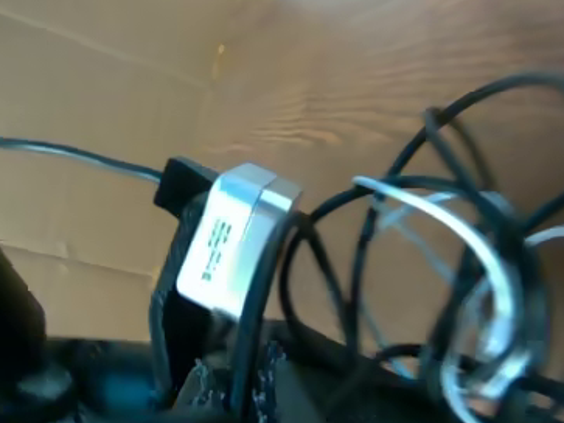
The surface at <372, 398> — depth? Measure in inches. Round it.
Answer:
approximately 7 inches
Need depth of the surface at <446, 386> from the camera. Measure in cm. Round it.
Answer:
approximately 18 centimetres
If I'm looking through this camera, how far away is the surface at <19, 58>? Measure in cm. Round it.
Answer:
approximately 82 centimetres
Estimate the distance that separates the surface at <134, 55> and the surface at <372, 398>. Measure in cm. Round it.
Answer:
approximately 86 centimetres
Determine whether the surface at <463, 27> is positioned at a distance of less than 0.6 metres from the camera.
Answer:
yep
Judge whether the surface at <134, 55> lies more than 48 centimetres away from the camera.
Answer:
yep
